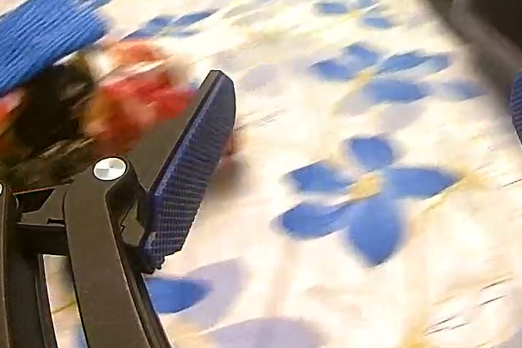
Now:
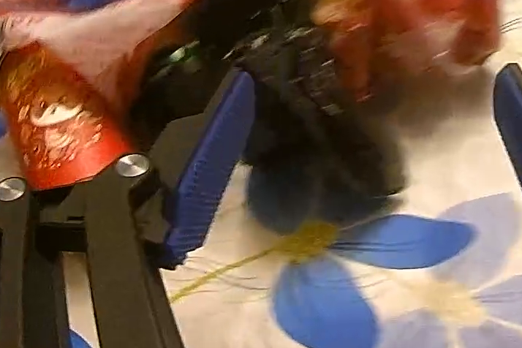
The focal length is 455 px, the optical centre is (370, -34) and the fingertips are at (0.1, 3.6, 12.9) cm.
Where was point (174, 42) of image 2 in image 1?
out of view
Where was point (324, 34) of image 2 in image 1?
[93, 144]
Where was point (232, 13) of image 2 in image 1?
[41, 130]
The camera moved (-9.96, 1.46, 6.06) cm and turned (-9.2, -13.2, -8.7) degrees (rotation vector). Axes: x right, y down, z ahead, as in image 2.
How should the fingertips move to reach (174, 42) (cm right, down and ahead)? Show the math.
Same point in image 1: out of view, so can't triangulate
Depth by eye ≈ 16.4 cm
Right of the camera ≈ -7.7 cm
Down from the camera ≈ 3.0 cm
Offset = (right, down, depth) − fingertips = (-7.7, 3.0, 16.4) − (0.1, 3.6, 12.9) = (-7.8, -0.6, 3.5) cm
Is that point where the fingertips would close? no
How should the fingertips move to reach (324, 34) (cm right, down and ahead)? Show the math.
Same point in image 1: (93, 144)
Lens distortion: too large to triangulate
Depth by eye ≈ 19.2 cm
Right of the camera = (x − centre x) × depth ÷ focal length = (324 − 370) × 19.2 ÷ 455 = -1.9 cm
Down from the camera = (y − centre y) × depth ÷ focal length = (34 − (-34)) × 19.2 ÷ 455 = 2.9 cm
Offset = (right, down, depth) − fingertips = (-1.9, 2.9, 19.2) − (0.1, 3.6, 12.9) = (-2.0, -0.7, 6.3) cm
Is that point where the fingertips would close? no
